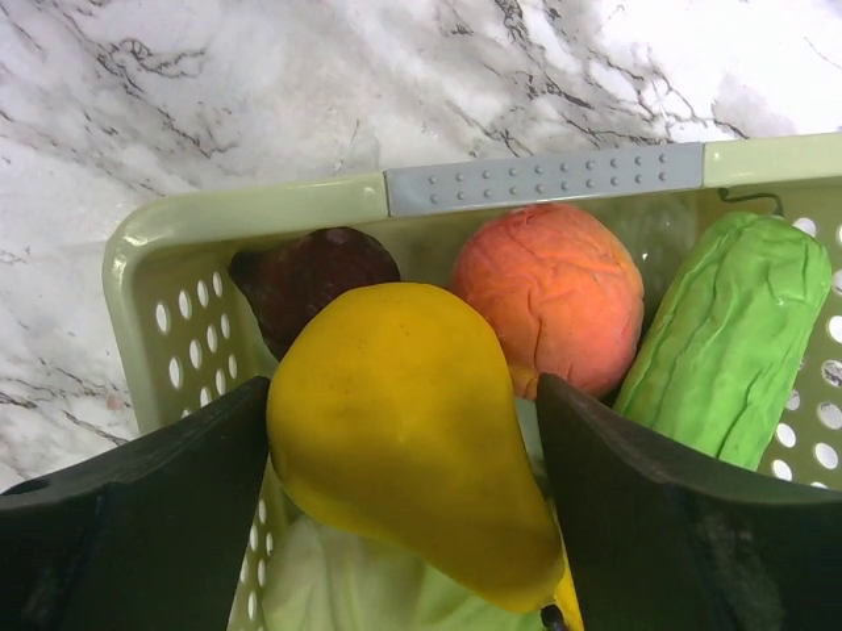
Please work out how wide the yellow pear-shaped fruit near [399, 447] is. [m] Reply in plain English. The width of the yellow pear-shaped fruit near [399, 447] is 0.057 meters.
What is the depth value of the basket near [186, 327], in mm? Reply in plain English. The depth of the basket near [186, 327] is 144 millimeters.
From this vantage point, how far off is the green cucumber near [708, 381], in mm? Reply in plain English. Seen from the camera, the green cucumber near [708, 381] lies at a depth of 136 millimeters.
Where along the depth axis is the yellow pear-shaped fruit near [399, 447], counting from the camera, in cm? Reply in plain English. The camera sees the yellow pear-shaped fruit near [399, 447] at a depth of 11.3 centimeters.
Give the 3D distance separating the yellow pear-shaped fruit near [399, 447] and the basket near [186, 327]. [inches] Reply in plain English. Between the yellow pear-shaped fruit near [399, 447] and the basket near [186, 327], the distance is 2.9 inches.
